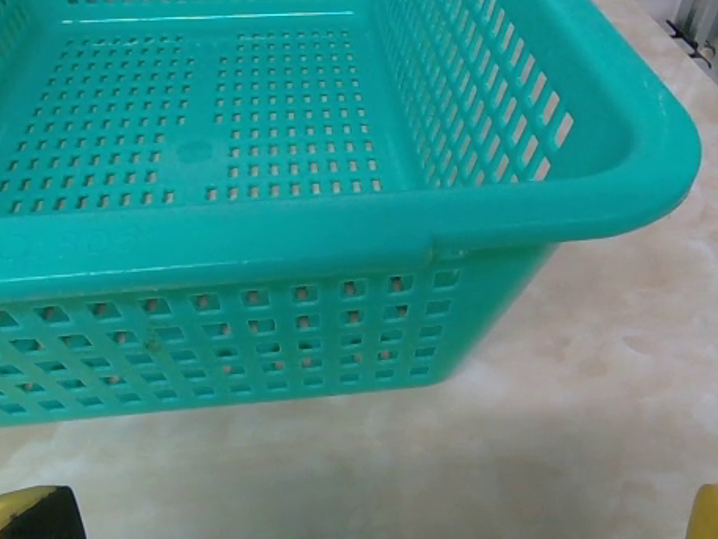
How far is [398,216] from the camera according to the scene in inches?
4.12

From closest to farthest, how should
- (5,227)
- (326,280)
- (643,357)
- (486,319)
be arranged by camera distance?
(5,227) < (326,280) < (486,319) < (643,357)

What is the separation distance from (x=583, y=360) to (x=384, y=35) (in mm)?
218

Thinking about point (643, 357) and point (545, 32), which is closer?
point (545, 32)

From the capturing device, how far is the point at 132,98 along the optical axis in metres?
0.325

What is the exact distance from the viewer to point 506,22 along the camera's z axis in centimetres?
19.5

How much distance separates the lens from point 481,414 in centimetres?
19.6

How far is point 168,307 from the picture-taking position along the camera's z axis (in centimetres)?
13.7

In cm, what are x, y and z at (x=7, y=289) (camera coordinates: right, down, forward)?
(-5.5, 0.3, 9.8)

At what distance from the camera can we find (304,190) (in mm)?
271

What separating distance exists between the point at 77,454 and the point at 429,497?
0.348 ft

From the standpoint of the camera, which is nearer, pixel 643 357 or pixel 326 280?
pixel 326 280

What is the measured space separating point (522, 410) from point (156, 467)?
0.376ft

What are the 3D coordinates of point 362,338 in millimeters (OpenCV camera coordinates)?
(1, 18, 159)

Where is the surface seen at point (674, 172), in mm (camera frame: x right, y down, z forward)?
(59, -18, 114)

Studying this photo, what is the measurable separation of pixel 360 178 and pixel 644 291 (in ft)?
0.420

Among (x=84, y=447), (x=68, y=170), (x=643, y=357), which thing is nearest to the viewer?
(x=84, y=447)

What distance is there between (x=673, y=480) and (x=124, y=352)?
0.525ft

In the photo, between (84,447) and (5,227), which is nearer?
(5,227)

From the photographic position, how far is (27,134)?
29.9cm

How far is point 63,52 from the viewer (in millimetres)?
357

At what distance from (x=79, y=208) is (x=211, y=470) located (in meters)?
0.141

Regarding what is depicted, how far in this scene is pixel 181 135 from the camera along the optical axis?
30.2 cm
